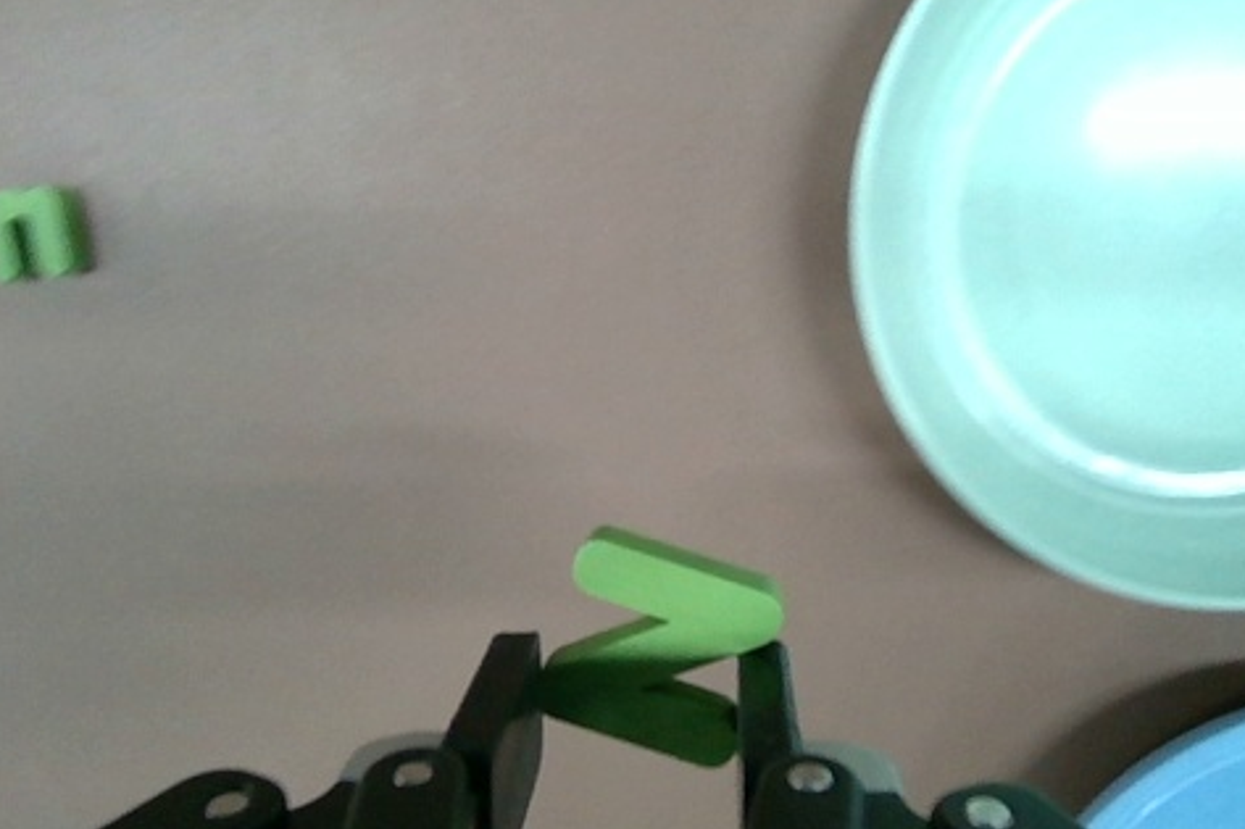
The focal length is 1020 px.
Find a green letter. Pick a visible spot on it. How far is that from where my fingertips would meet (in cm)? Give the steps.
Where the fingertips would meet: at (636, 726), depth: about 16.4 cm
Green letter: at (659, 640), depth: about 15.0 cm
Forward = object depth - fingertip depth = 15.0 - 16.4 = -1.4 cm
Right of the fingertips: about 0.4 cm
Down from the fingertips: about -1.8 cm
Straight-line distance = sqrt(forward^2 + right^2 + down^2) = sqrt((-1.4)^2 + 0.4^2 + (-1.8)^2) = 2.3 cm
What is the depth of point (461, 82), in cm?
26.8
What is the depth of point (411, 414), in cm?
28.4
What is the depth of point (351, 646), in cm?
29.6
